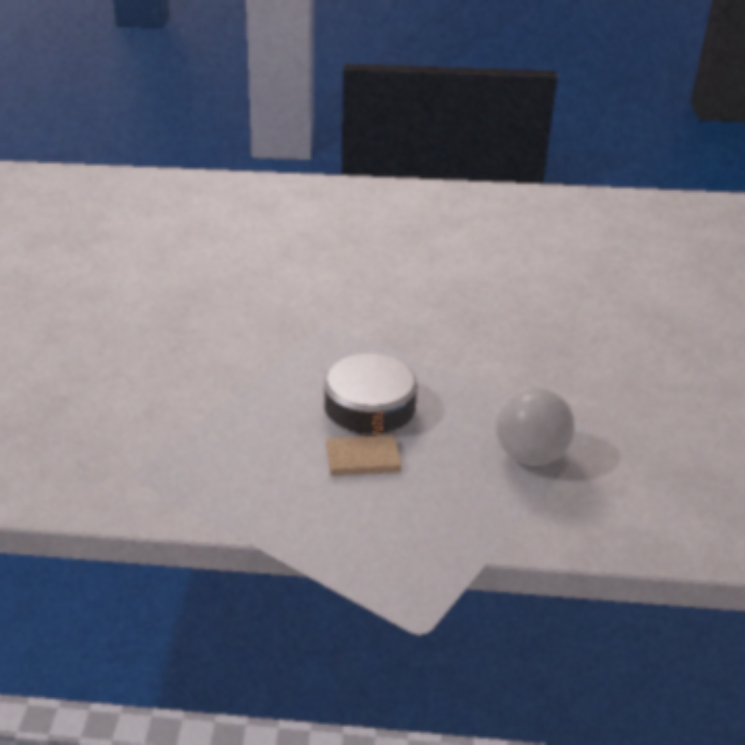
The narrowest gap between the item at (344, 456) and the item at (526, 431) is 85mm.
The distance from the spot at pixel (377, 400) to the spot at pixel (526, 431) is 135mm.
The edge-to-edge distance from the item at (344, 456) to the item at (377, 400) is 7mm.
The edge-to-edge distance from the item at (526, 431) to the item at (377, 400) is 77mm.
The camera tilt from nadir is 54°.
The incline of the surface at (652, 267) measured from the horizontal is 0°.
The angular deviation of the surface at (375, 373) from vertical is 90°.
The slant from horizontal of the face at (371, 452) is 0°.
